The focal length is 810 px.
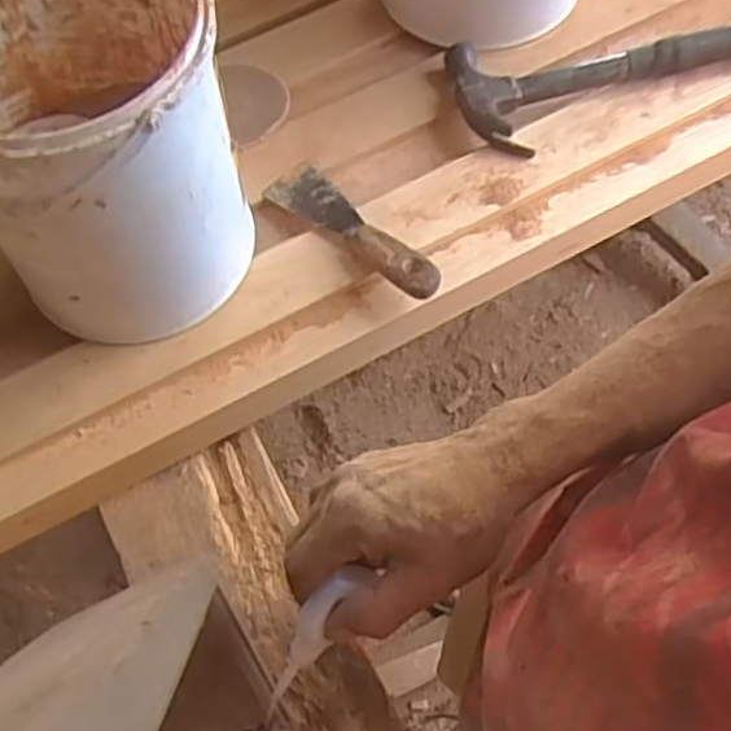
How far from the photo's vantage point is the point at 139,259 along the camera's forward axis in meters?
0.50

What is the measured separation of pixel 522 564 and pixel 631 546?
0.14 meters

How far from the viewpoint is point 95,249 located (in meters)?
0.48

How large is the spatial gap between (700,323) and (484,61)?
36.1 cm

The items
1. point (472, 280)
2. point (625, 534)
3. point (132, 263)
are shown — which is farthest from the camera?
point (472, 280)

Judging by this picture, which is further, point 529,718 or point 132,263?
point 132,263

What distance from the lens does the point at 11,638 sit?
122.7 cm

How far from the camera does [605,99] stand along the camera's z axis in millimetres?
676

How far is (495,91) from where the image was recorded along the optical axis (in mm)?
656

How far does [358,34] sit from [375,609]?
52.4 cm

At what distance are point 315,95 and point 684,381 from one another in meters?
0.43

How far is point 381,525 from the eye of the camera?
38.8 cm

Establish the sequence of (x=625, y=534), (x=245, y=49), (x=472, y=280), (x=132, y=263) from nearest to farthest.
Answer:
(x=625, y=534) → (x=132, y=263) → (x=472, y=280) → (x=245, y=49)

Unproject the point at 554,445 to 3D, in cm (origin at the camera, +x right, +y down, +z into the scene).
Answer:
(9.1, 3.9, 39.5)

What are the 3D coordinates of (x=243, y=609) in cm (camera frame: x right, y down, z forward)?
(-8.4, 16.8, 54.0)

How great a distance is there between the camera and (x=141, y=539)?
0.56 metres

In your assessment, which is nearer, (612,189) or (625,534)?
(625,534)

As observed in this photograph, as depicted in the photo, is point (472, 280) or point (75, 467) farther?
point (472, 280)

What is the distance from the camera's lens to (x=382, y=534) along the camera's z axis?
15.26 inches

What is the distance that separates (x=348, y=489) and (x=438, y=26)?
1.536ft

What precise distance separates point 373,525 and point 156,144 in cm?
23.2

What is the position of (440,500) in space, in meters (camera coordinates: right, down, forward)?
(0.036, 0.067, 0.393)

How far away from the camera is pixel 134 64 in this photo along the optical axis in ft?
1.89
